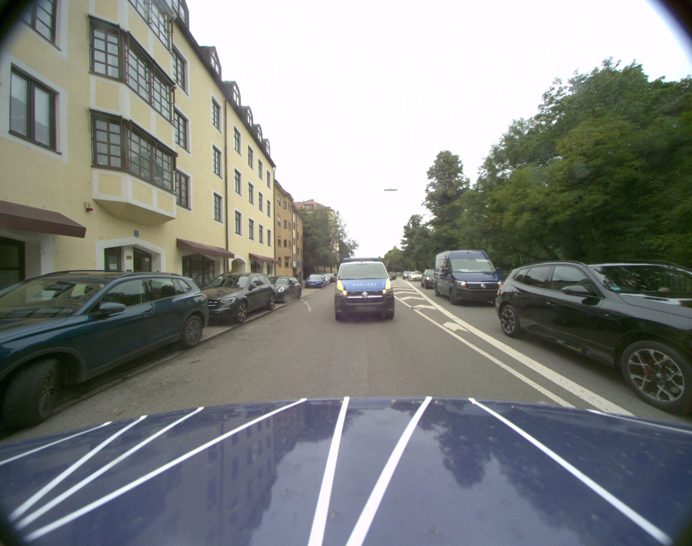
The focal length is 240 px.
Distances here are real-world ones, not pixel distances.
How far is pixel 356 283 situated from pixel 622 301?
5.44 metres

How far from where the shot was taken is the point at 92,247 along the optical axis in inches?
325

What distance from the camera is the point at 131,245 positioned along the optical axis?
976cm

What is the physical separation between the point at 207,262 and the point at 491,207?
2133 centimetres

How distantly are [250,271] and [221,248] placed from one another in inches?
203

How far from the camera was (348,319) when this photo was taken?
337 inches

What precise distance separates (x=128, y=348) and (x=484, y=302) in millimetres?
10589

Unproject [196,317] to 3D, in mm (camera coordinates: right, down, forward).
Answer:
(-3345, 935, 5397)

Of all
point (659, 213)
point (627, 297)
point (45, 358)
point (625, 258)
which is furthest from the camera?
point (625, 258)

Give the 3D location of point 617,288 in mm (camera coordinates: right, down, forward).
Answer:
(4651, 223, 4184)

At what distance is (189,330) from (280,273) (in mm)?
27738

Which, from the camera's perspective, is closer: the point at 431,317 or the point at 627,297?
the point at 627,297

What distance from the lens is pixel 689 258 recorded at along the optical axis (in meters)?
10.2

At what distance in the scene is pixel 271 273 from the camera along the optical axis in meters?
29.3

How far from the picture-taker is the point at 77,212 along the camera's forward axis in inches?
306

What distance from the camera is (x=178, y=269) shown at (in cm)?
1260

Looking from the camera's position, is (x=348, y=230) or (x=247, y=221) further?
(x=348, y=230)

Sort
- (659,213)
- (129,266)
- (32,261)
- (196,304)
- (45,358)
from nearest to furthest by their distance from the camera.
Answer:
(45,358) → (196,304) → (32,261) → (129,266) → (659,213)

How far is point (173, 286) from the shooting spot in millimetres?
5075

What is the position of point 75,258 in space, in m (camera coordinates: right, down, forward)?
(-8.64, -0.55, 7.71)

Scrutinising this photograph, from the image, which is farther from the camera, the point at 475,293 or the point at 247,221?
the point at 247,221

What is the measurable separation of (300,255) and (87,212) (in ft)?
128

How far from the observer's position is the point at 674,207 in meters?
11.1
